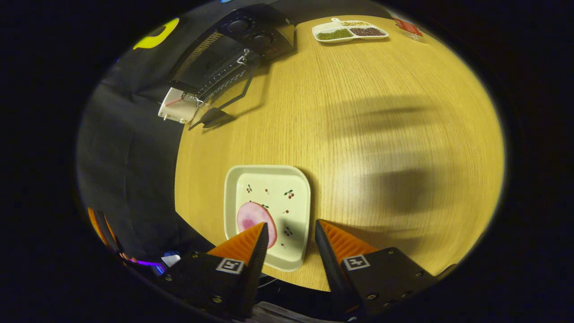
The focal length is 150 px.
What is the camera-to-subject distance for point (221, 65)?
12.27 inches

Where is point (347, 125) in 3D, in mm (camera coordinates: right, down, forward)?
(67, -50, 146)

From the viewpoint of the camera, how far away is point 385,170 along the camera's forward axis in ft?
0.386

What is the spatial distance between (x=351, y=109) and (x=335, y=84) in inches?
2.09

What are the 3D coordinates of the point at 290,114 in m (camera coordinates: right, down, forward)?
(0.003, -0.082, 0.194)

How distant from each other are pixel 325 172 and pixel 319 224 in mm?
63

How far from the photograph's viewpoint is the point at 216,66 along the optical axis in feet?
1.037

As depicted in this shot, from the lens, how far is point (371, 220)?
0.383 ft

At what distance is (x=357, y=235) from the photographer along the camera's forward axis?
0.121 meters

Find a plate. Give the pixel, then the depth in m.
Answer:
[268, 180], 0.188 m

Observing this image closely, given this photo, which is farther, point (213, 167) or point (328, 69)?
point (213, 167)

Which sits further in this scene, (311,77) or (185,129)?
(185,129)

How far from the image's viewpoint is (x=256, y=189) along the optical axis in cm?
19.8

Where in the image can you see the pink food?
(251, 215)

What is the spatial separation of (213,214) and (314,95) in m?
0.328

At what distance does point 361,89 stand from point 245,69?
0.746 ft

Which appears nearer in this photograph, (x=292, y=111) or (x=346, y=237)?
(x=346, y=237)

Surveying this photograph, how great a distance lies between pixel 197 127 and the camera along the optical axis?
413 mm

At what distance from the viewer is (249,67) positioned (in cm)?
21.6

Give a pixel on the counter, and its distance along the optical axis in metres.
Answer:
[358, 135], 0.137 metres
